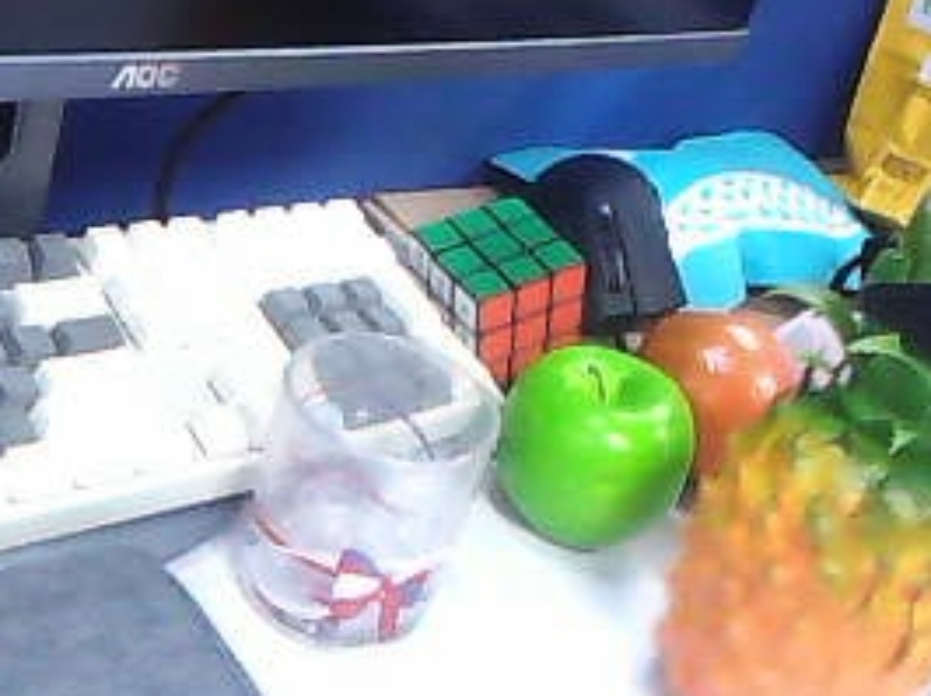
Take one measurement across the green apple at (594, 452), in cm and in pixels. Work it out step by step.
Physical size ≈ 8.1 cm
Edges: (571, 546), (619, 352)
Size in pixels = √((619 − 571)² + (546 − 352)²) = 200 px
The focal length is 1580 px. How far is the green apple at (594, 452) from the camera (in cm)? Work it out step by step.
Depth = focal length × physical size / size in pixels = 1580 × 8.1 / 200 = 64.0 cm
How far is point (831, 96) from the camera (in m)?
0.98
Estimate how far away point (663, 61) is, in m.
0.67
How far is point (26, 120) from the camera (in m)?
0.62
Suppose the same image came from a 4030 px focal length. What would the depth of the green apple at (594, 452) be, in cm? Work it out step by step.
Depth = focal length × physical size / size in pixels = 4030 × 8.1 / 200 = 163.2 cm
